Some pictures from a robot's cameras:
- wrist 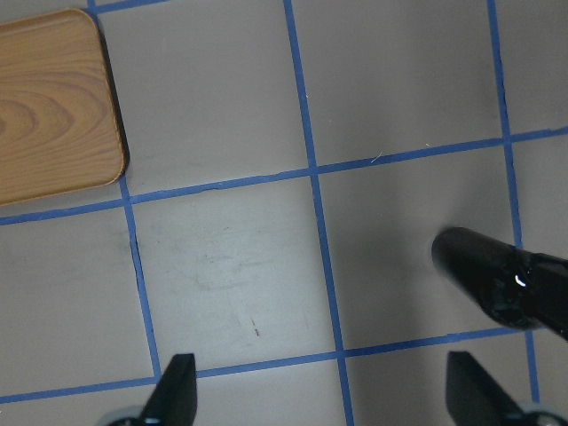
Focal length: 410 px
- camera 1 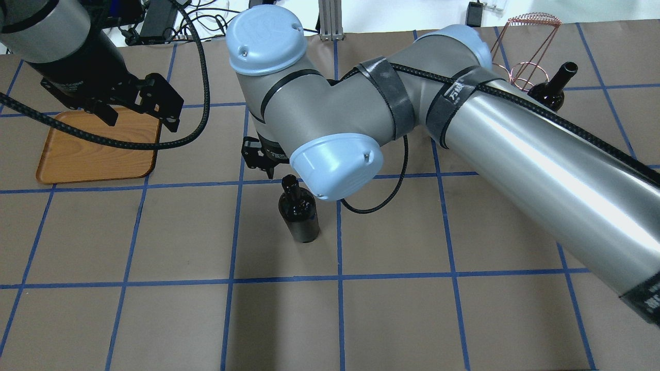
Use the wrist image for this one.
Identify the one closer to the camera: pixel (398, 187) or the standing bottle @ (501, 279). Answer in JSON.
{"result": "standing bottle @ (501, 279)"}
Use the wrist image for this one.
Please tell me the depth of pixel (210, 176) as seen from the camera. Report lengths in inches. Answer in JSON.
{"result_in": 20.5}
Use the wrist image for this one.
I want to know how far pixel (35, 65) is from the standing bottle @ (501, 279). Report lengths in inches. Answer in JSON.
{"result_in": 22.9}
